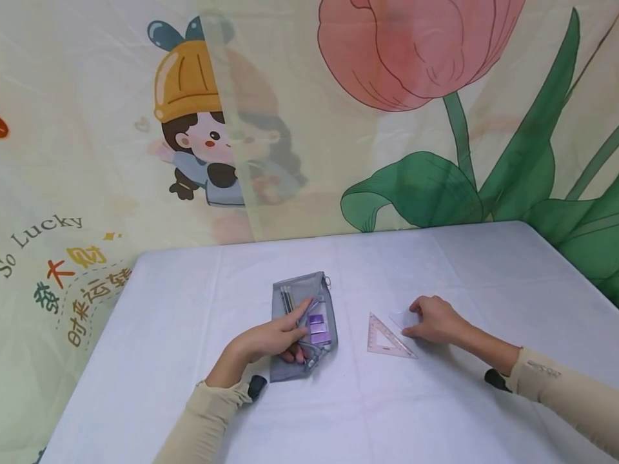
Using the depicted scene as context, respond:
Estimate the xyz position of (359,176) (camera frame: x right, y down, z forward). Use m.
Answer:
(0.103, -0.127, 0.619)

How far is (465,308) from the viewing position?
1.973ft

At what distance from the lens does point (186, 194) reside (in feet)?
2.14

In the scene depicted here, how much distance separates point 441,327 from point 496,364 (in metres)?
0.09

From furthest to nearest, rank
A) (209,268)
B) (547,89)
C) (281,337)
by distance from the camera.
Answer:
(209,268) > (547,89) > (281,337)

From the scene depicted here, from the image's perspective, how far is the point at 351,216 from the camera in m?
0.72

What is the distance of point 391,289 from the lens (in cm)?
65.1

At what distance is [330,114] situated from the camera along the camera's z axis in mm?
513

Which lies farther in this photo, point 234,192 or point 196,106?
point 234,192

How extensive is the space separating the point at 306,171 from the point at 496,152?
1.259 feet

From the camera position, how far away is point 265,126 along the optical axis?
52.2 centimetres

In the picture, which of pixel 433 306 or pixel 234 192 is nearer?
pixel 433 306

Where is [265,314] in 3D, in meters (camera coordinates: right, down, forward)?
(-0.088, 0.183, 0.609)

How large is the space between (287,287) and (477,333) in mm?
359

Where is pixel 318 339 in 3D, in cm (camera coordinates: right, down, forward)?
(1.6, 21.3, 54.4)

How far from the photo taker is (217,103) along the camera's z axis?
493mm

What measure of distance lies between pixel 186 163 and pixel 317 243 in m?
0.36

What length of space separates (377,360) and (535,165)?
1.968 ft

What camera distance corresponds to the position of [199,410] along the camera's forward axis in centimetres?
38.6

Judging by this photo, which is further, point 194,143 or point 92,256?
point 92,256

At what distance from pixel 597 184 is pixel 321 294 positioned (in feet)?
2.02

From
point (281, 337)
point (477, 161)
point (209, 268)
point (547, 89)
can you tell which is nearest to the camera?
point (281, 337)

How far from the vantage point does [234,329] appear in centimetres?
58.7
